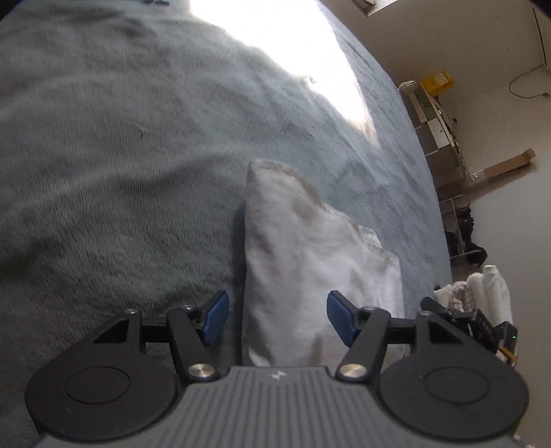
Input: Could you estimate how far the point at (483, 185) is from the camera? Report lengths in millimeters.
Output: 1397mm.
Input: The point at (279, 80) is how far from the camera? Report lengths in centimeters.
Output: The depth is 27.4cm.
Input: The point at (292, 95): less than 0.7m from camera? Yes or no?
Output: yes
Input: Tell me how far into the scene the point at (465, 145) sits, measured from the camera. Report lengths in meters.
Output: Its depth is about 1.536m.
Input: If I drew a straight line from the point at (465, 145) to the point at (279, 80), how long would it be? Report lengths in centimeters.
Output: Straight line: 202.1cm.
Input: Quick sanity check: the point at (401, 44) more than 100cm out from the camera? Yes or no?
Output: yes
